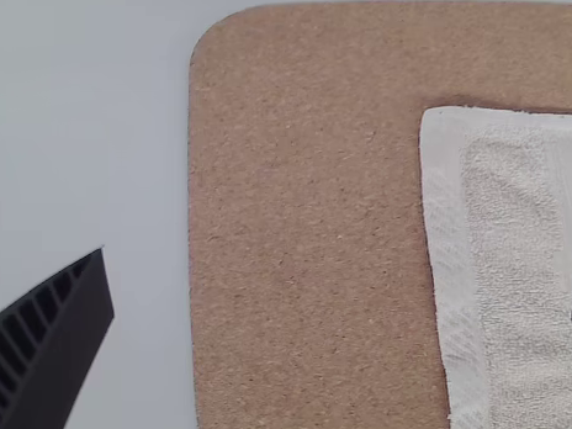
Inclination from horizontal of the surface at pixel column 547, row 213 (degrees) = 0
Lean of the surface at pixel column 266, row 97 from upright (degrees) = 89
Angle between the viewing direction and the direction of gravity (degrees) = 21
